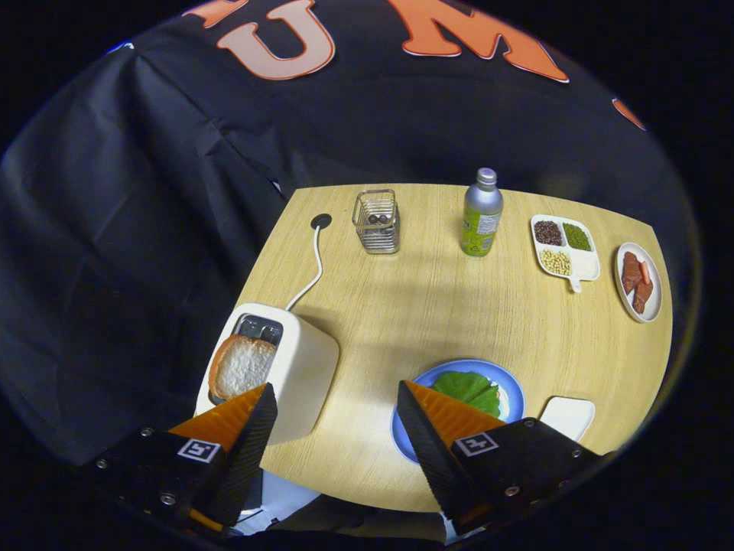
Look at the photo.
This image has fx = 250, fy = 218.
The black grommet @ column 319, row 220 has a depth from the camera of 0.61 m.
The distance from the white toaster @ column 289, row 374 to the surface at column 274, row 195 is 0.86 m.
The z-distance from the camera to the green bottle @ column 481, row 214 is 0.34 m.
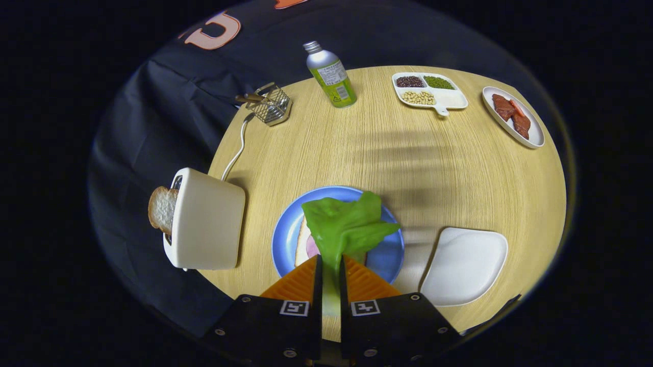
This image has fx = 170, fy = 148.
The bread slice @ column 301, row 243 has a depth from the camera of 0.24 m.
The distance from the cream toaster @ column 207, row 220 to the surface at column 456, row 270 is 0.42 m.
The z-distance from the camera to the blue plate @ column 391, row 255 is 0.19 m.
